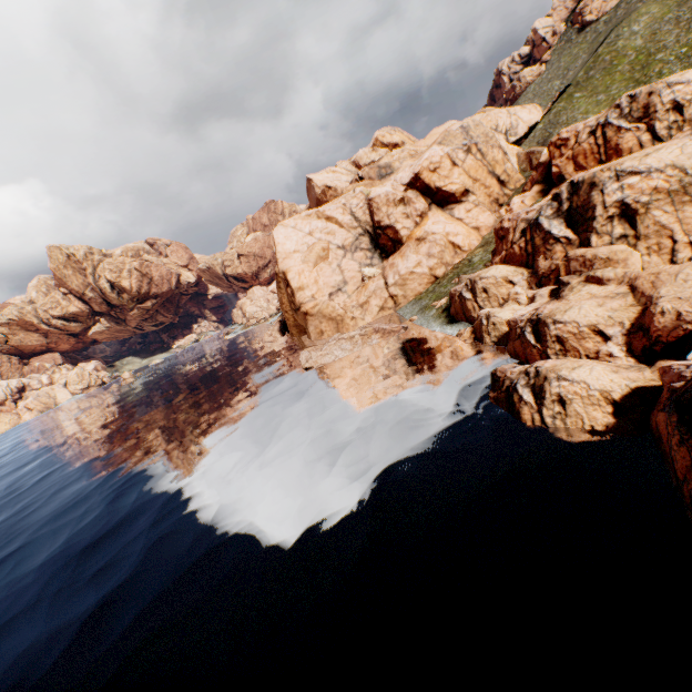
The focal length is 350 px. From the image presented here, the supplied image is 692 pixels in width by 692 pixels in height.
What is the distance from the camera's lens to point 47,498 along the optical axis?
3379 cm

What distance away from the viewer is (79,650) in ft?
47.7

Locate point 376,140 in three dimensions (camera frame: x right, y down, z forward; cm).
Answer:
(690, -4615, 7960)

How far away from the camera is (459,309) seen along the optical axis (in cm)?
3402

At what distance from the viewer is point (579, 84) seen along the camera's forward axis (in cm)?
6852

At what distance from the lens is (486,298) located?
3097 cm

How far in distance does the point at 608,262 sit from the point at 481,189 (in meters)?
41.9

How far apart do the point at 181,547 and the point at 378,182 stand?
64627 millimetres

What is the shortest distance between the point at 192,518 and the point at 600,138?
58.1 meters

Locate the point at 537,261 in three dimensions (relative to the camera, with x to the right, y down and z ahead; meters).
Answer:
(14.97, -6.63, 27.68)

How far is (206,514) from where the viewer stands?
20577 mm

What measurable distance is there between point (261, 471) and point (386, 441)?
334 inches

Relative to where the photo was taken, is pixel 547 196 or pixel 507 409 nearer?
pixel 507 409

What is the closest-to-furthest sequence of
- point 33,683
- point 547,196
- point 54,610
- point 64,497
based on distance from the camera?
1. point 33,683
2. point 54,610
3. point 64,497
4. point 547,196

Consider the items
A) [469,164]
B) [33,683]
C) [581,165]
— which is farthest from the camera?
[469,164]

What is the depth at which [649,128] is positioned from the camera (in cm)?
3934

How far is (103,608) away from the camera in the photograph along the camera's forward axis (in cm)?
1637

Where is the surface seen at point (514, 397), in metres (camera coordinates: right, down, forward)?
(8.59, 2.64, 18.09)

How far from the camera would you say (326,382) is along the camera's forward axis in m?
34.4

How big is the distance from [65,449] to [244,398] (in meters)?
31.1

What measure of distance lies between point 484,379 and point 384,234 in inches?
1700

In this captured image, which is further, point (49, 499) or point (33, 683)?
point (49, 499)
